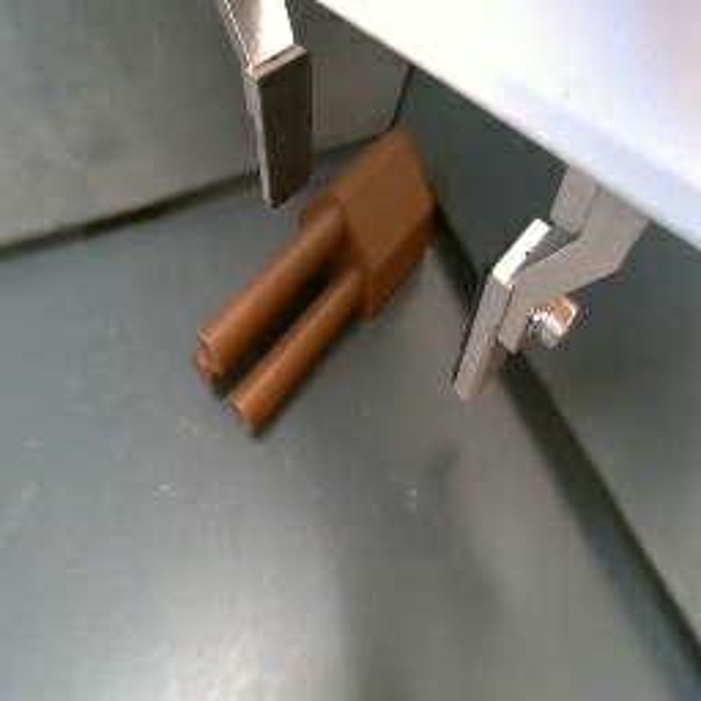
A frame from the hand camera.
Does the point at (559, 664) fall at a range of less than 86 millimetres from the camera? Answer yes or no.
No
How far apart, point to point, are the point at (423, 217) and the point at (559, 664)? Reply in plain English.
Taking depth into account, the point at (423, 217) and the point at (559, 664) are 123 millimetres apart.
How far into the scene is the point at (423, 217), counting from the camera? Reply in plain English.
The depth of the point at (423, 217) is 173 millimetres.
